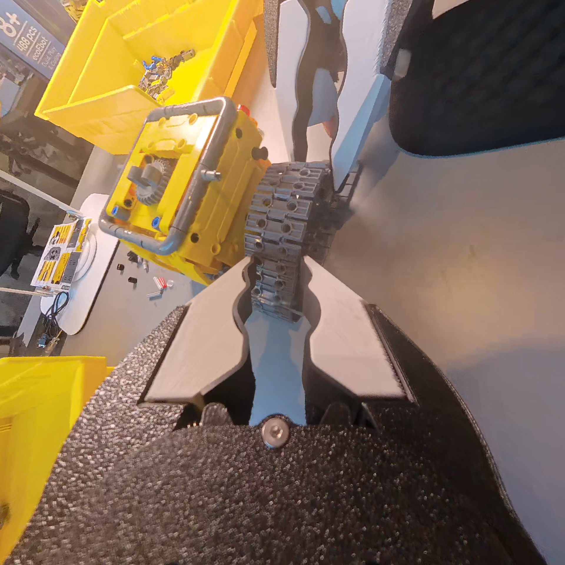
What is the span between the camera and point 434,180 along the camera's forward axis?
7.17 inches

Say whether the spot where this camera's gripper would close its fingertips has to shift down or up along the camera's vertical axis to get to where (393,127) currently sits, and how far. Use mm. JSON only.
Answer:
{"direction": "up", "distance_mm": 117}

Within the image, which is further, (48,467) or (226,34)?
(48,467)

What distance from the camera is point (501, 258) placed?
15.3cm

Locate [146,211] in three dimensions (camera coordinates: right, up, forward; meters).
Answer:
(-0.085, 0.045, 0.148)

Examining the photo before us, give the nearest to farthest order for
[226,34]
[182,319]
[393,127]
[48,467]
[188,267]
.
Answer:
[182,319]
[188,267]
[393,127]
[226,34]
[48,467]

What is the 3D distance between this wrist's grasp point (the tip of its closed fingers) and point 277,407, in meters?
0.124

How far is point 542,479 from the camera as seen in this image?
0.123 metres

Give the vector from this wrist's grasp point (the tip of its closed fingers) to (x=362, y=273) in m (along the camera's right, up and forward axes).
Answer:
(0.064, -0.007, 0.037)

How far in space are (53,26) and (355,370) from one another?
2.149 feet

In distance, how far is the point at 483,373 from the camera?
0.470 ft

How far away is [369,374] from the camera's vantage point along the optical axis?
0.069m

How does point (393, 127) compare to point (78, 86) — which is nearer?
point (393, 127)

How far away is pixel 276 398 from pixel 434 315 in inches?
5.35

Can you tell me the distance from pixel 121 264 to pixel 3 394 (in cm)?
19.0

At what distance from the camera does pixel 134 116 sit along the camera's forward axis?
0.276 m

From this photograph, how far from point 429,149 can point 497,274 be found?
0.345 ft

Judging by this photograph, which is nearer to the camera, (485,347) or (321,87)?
(485,347)

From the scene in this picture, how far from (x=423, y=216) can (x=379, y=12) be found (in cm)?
12.0

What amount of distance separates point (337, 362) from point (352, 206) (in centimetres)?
16.9

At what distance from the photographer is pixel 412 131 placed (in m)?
0.185

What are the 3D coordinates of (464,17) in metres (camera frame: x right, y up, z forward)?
(0.138, 0.201, 0.180)

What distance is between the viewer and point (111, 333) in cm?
31.7

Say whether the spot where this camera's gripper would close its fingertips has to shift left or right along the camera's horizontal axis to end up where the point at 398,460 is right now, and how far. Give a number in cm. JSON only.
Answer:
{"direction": "right", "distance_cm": 2.3}

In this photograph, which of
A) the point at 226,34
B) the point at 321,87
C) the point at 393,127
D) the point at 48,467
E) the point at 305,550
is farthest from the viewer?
the point at 48,467

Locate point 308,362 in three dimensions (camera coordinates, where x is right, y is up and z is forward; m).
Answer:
(0.008, -0.025, 0.074)

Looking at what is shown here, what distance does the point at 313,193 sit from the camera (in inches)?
5.48
